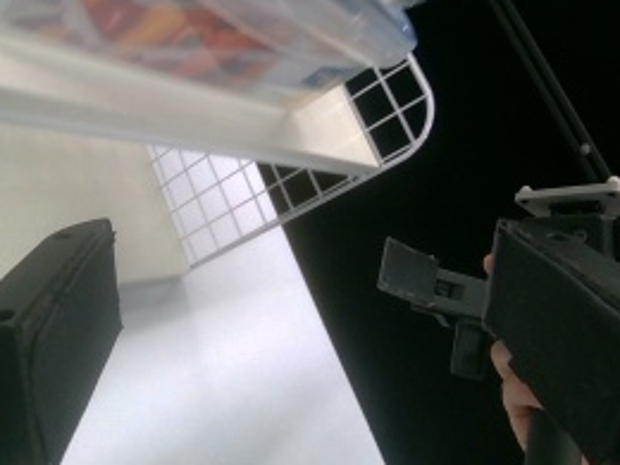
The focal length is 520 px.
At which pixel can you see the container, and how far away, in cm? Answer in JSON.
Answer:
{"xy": [222, 13], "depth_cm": 14.6}

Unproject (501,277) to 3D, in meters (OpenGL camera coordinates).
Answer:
(0.036, -0.009, -0.103)

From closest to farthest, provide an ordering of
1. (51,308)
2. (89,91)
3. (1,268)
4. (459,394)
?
(51,308), (89,91), (1,268), (459,394)

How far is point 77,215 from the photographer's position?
13.99 inches

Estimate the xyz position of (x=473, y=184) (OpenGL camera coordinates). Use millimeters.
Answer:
(347, 104, -1160)

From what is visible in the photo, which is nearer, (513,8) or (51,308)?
(51,308)

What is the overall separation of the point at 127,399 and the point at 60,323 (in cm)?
30.2

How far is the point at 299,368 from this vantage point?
532 millimetres

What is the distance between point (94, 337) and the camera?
0.280 feet

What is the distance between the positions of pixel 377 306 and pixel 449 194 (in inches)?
11.56

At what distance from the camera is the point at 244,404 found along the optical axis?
441mm

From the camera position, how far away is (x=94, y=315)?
85 mm

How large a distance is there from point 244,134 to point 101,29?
0.09 metres

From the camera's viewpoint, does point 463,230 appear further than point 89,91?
Yes

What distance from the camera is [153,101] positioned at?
0.17 meters

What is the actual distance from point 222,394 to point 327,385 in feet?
0.56

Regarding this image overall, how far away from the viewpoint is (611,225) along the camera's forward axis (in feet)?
0.93

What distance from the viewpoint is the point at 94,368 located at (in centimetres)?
8.6
